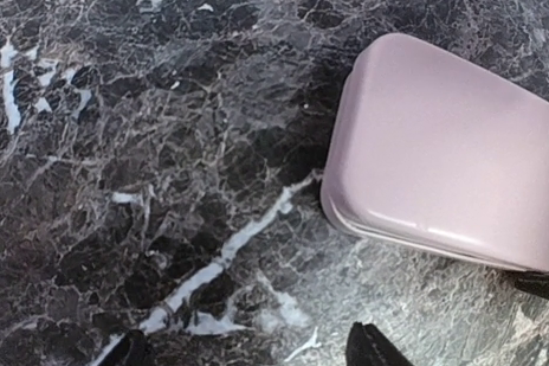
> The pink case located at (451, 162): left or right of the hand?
Right, judging by the image.
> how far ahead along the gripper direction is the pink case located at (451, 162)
1.9 in along the approach axis.
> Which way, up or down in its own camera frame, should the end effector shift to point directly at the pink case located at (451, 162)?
Up from the camera's view.
